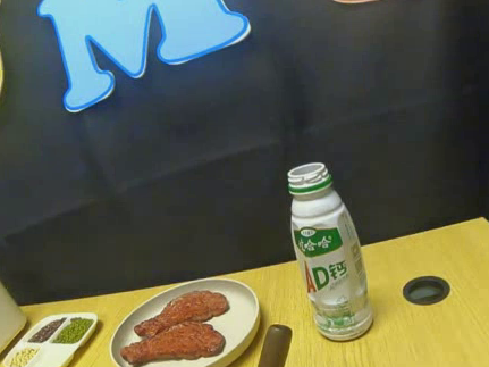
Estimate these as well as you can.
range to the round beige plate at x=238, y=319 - 0.44 m
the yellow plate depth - no yellow plate visible
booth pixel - not in view
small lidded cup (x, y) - can't see any small lidded cup
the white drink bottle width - 0.06 m
